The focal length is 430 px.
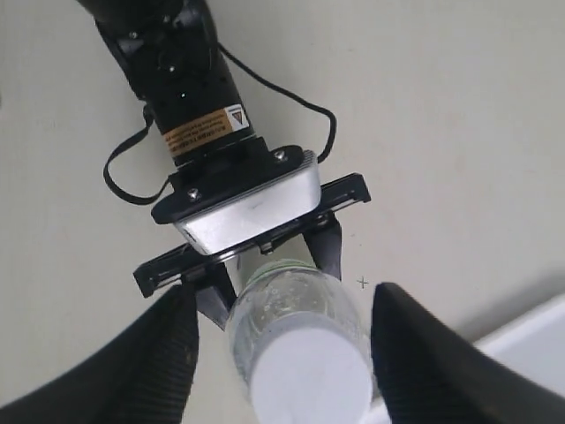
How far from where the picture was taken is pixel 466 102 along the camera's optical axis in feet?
1.28

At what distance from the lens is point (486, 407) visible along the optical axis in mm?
64

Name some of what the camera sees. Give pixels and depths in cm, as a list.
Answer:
- tray [530,344]: 37.1 cm
- cap [308,375]: 13.3 cm

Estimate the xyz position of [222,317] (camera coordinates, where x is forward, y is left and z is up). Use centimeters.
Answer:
(27.7, 3.8, -7.9)

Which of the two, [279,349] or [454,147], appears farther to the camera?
[454,147]

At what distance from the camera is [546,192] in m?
0.38

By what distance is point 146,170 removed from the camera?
0.37 m

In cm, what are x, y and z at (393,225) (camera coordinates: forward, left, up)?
(37.3, -9.6, -2.8)

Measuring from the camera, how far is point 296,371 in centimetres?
13.3

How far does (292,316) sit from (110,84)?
12.22 inches

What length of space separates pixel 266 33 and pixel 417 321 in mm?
344

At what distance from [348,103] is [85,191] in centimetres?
23.7

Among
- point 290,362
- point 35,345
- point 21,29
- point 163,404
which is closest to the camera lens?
point 163,404

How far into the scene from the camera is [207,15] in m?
0.26

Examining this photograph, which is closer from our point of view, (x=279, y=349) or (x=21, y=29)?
(x=279, y=349)

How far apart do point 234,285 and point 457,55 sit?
284 millimetres

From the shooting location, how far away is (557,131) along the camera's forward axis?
393mm

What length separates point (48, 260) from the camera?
0.36 metres
